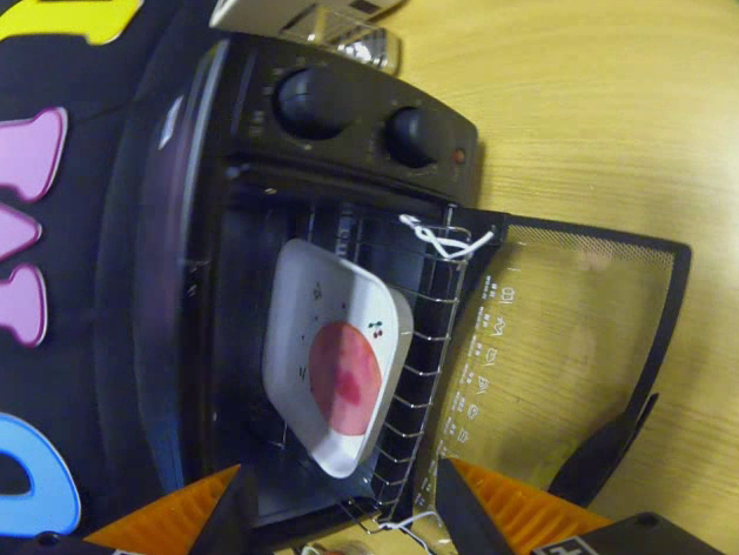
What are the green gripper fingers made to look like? The gripper fingers are orange, not green, and have a ribbed look.
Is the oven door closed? No, it's open.
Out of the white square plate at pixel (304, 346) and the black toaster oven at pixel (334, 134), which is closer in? Should be the black toaster oven.
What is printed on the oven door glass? Small white icons and writing
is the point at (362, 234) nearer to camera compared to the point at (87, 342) yes
